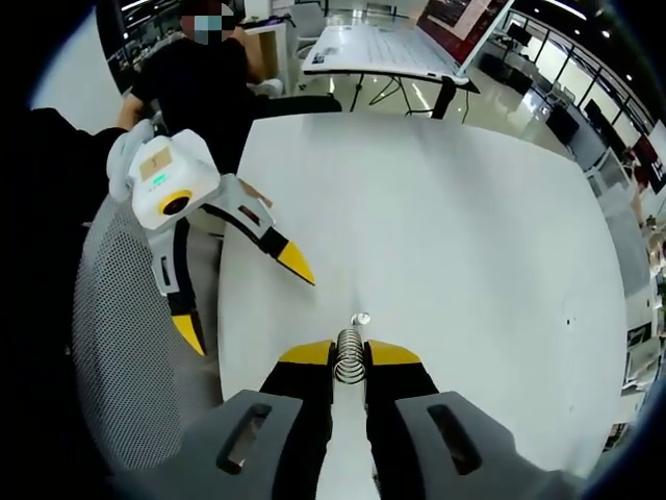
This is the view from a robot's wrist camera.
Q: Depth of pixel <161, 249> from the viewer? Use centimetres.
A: 14.3 centimetres
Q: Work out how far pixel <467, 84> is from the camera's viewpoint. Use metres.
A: 0.237 metres
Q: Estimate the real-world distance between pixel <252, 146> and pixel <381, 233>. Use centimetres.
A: 27.8 centimetres
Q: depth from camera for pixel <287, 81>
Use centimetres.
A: 146.0 centimetres
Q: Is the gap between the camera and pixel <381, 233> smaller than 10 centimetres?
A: Nope
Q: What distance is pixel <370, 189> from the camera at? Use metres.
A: 0.316 metres
